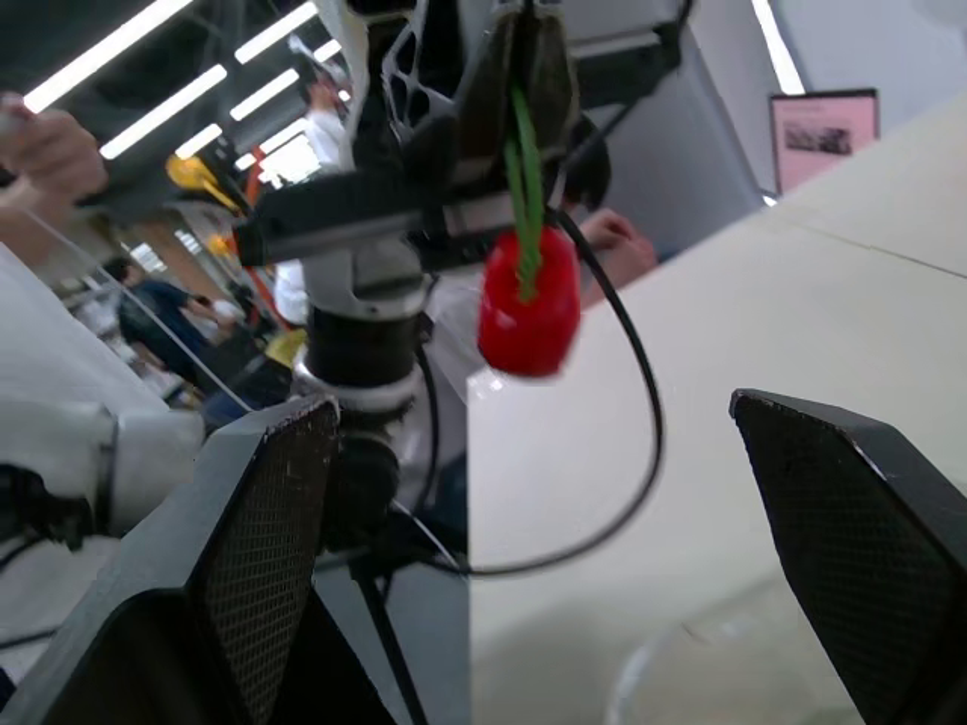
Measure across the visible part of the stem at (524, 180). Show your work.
Actual span: about 3.3 cm
Opposite edges: (514, 82), (536, 283)
Span in the image = sqrt((536 - 514)^2 + (283 - 82)^2) = 202 px
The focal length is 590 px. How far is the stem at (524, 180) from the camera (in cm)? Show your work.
Distance = focal length * actual span / span in the image = 590 * 3.3 / 202 = 9.6 cm
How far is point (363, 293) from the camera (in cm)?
27.0
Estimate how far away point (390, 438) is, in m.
0.33
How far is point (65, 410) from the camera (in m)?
0.29
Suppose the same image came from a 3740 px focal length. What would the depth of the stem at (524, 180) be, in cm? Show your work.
Distance = focal length * actual span / span in the image = 3740 * 3.3 / 202 = 61.1 cm
